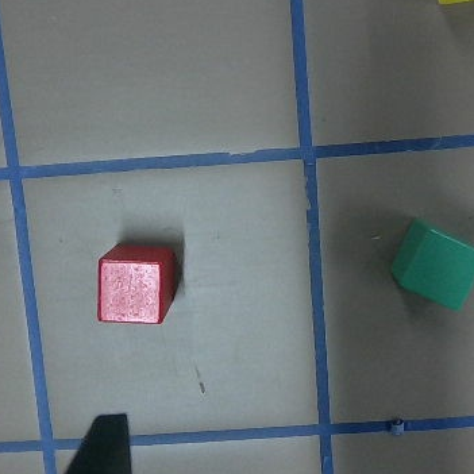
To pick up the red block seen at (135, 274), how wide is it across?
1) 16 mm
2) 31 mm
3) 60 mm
3)
